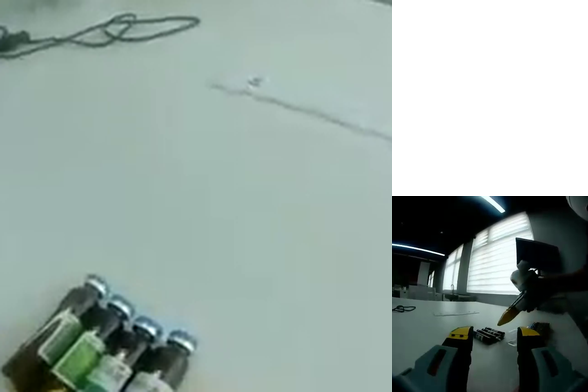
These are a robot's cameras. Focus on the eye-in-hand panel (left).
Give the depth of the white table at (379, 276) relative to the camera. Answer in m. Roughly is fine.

About 0.20 meters.

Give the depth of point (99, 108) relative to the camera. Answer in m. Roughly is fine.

About 0.34 meters.

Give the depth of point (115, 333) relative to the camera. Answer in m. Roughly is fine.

About 0.16 meters.

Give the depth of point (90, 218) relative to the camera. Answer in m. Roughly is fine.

About 0.24 meters.

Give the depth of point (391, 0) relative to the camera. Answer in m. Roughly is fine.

About 0.92 meters.

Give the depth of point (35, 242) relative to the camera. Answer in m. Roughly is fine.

About 0.22 meters.

